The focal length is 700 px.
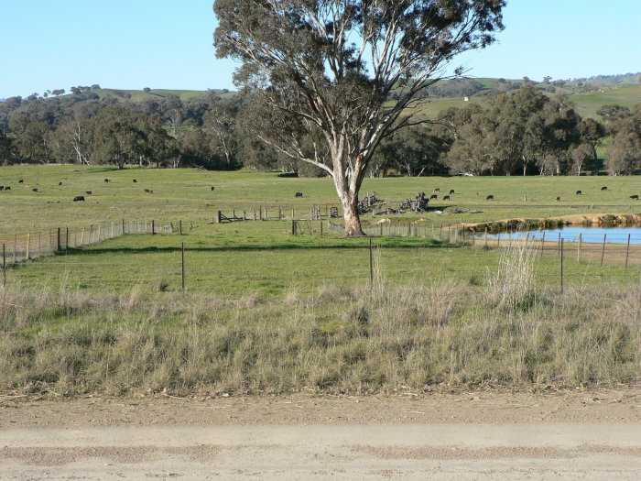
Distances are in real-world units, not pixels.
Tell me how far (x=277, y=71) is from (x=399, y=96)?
7673 mm

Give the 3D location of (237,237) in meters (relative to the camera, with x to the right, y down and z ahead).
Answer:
(-4.84, -0.16, 41.12)

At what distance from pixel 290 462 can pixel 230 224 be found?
156 ft

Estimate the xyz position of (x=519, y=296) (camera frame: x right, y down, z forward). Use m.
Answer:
(3.70, 1.04, 13.07)

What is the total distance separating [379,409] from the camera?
8109 millimetres

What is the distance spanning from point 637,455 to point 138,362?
20.3ft

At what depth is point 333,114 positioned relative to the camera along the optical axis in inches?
1548

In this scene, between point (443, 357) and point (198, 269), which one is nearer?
point (443, 357)

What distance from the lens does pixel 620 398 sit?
848 centimetres

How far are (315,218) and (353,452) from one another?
51494 millimetres

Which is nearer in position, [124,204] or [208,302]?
[208,302]

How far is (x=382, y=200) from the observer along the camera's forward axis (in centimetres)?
7019

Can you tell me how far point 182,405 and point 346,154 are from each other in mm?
34699

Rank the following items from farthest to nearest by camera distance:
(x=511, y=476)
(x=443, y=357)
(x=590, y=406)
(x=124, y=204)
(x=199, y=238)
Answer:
1. (x=124, y=204)
2. (x=199, y=238)
3. (x=443, y=357)
4. (x=590, y=406)
5. (x=511, y=476)

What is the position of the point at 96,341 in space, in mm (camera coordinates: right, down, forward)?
(-3357, 1510, 10555)

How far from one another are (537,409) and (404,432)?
1.78m

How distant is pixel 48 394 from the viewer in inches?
341

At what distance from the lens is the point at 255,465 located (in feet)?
21.3

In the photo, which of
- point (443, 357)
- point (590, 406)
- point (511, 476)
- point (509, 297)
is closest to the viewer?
point (511, 476)

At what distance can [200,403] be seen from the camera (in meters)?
8.42

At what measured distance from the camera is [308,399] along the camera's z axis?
8.52 metres

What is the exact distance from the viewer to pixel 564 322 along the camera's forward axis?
37.5ft
